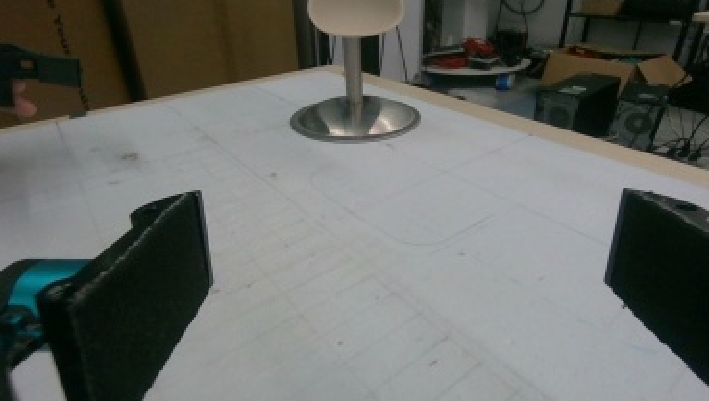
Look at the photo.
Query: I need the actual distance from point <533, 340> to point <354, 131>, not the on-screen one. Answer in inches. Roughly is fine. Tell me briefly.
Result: Straight-line distance, point <533, 340> to point <354, 131>: 11 inches.
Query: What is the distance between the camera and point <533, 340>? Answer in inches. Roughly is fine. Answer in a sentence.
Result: From where the picture was taken, point <533, 340> is about 8 inches away.
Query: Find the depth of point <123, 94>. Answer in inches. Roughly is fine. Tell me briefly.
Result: Point <123, 94> sits 67 inches from the camera.
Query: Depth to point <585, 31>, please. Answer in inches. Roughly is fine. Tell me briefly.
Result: In camera coordinates, point <585, 31> has a depth of 115 inches.
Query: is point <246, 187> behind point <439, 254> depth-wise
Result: Yes
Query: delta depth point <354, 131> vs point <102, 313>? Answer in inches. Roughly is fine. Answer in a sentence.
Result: The depth offset of point <354, 131> relative to point <102, 313> is 14 inches.
